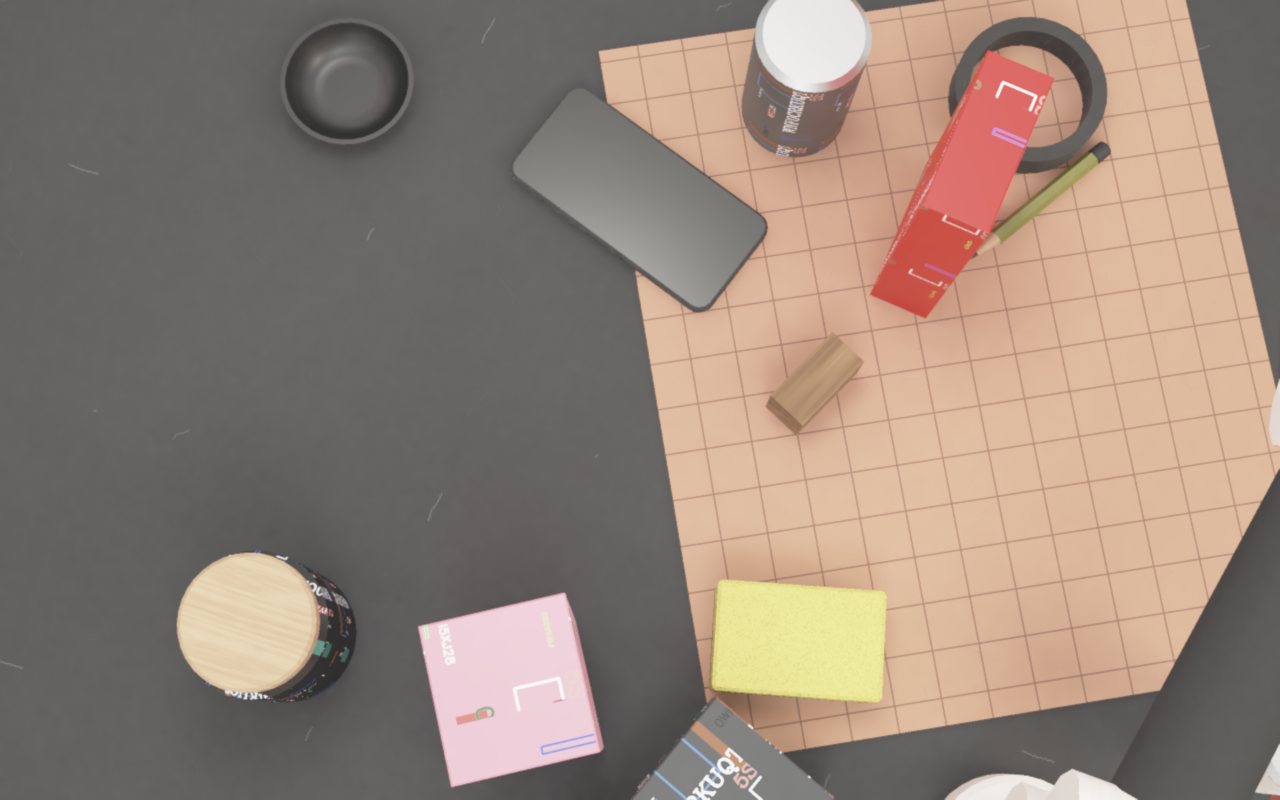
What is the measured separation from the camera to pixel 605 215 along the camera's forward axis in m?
1.080

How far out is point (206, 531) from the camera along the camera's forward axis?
105.1 centimetres

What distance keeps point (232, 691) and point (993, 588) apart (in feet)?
1.471

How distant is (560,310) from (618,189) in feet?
0.274

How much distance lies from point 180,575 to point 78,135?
0.939ft

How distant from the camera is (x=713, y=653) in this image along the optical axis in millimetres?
1007

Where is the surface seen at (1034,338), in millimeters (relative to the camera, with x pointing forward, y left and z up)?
(1078, -243, 38)

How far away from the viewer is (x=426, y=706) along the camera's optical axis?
103.4 cm

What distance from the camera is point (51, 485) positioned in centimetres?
105.5

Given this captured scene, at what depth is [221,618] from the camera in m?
0.913

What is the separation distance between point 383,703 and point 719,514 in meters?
0.229

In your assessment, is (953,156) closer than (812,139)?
Yes

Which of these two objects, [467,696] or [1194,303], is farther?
[1194,303]

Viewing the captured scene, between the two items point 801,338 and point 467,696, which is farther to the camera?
point 801,338

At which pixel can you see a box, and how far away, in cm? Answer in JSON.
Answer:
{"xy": [962, 184], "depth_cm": 89.7}

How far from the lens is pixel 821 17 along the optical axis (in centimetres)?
98.5

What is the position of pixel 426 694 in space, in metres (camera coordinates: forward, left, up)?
(1.035, 0.126, -0.174)

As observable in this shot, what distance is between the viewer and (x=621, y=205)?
3.549ft

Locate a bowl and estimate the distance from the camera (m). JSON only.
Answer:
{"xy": [346, 81], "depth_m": 1.101}
